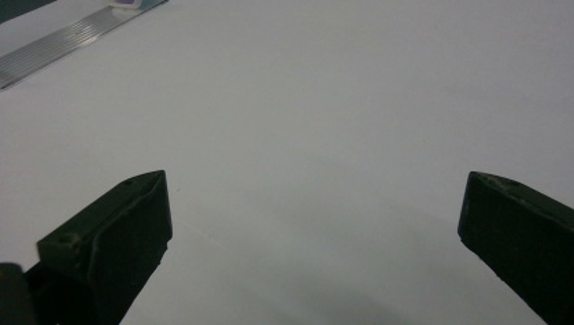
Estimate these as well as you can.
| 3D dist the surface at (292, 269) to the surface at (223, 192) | 6.3 centimetres |
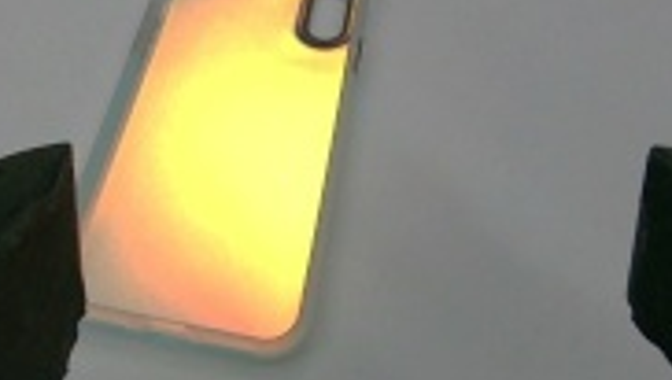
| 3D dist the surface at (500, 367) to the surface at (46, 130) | 15.3 centimetres |
